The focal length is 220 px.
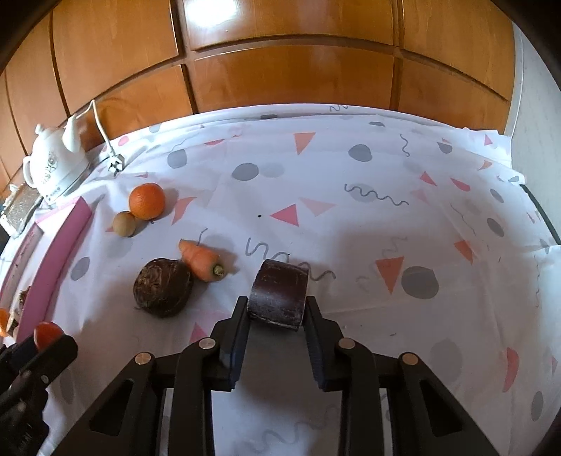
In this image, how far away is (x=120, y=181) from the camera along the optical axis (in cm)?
22.9

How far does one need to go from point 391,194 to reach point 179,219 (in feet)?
0.687

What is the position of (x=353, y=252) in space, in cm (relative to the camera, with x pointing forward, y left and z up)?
(15.1, -5.8, -0.6)

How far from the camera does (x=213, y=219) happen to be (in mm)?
185

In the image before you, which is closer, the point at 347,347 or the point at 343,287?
the point at 347,347

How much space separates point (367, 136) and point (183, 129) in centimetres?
32.2

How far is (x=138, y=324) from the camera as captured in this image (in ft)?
0.396

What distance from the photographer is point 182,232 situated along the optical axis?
6.99 inches

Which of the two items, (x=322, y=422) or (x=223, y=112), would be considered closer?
(x=322, y=422)

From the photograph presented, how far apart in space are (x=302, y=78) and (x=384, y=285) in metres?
0.359

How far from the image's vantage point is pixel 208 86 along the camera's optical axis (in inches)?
12.08

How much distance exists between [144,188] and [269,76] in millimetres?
293

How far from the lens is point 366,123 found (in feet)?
0.980

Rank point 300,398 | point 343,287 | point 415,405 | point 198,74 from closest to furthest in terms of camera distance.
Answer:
point 415,405
point 300,398
point 343,287
point 198,74

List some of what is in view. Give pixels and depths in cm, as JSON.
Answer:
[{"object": "dark cut chunk", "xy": [279, 294], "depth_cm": 10.1}, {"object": "carrot", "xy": [201, 261], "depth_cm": 13.4}]

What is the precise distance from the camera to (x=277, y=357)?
10.7 cm

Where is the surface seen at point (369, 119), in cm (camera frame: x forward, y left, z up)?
(30.7, -16.5, 22.1)

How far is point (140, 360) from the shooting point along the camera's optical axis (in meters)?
0.061
